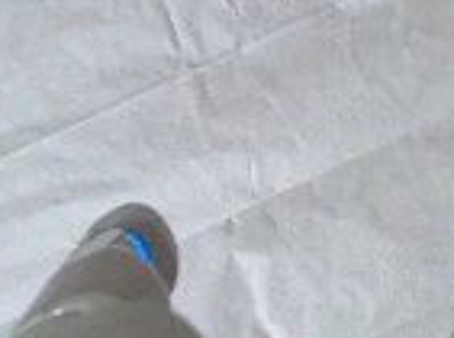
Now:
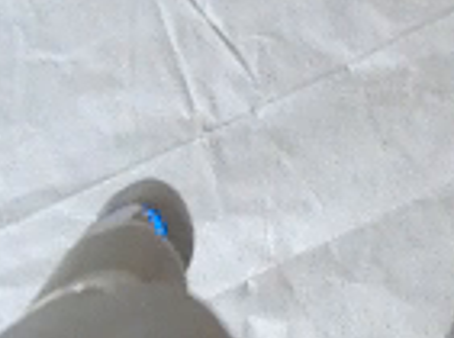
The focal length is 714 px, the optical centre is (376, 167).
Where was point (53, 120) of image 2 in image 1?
[37, 57]
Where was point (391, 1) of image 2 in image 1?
out of view
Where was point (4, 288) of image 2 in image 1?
out of view
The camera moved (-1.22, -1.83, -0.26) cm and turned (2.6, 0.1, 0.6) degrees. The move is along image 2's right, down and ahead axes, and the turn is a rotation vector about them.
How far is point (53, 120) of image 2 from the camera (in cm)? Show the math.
Same point in image 1: (37, 57)
Lens distortion: small, but non-square pixels can throw off triangulation
Depth ~ 60.0 cm
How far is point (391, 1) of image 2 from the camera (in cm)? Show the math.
Same point in image 1: out of view, so can't triangulate
Depth ~ 56.1 cm
